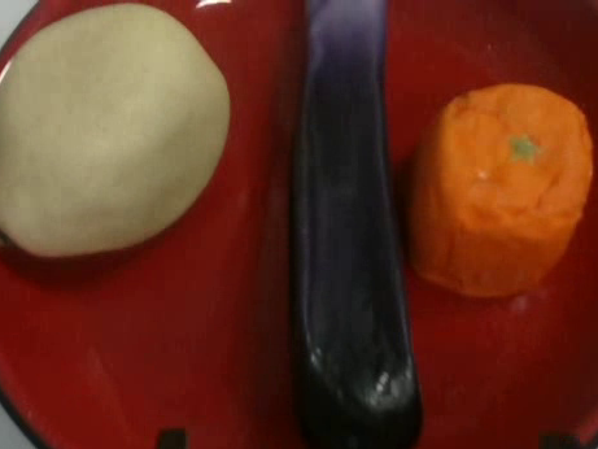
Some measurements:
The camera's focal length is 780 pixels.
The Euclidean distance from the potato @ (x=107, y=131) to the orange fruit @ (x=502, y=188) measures 117 millimeters.
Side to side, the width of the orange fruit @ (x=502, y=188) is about 51 millimeters.
